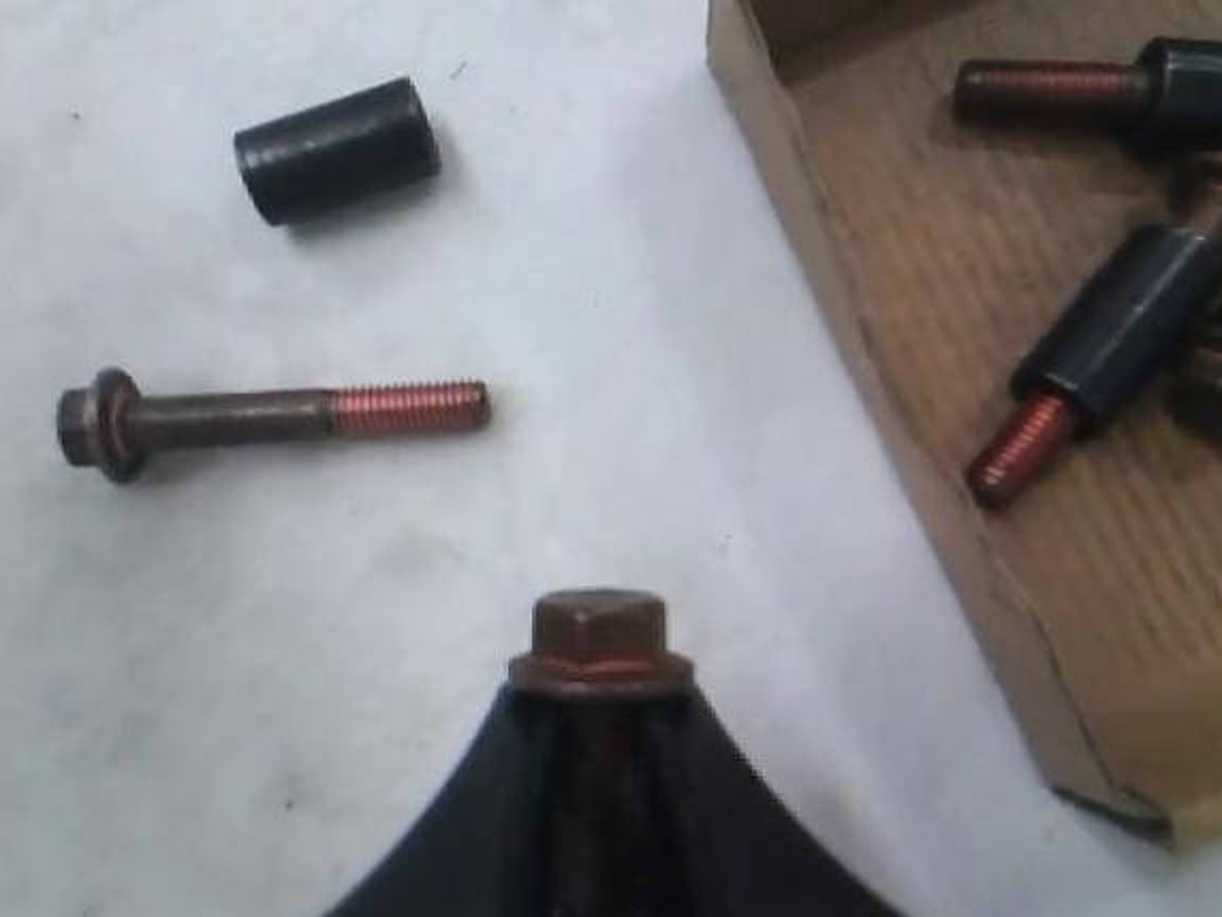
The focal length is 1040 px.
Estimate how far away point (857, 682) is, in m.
0.18
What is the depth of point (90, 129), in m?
0.21
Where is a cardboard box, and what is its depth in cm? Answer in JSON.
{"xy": [1120, 597], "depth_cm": 18.2}
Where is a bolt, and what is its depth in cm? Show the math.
Position in the image: (1124, 321)
Edge pixels: (1085, 289), (1169, 358)
Size in the image = sqrt((1169 - 1085)^2 + (358 - 289)^2) = 109 px
True size ≈ 1.7 cm
Depth = focal length * true size / size in the image = 1040 * 1.7 / 109 = 16.2 cm
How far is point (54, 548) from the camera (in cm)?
19.6
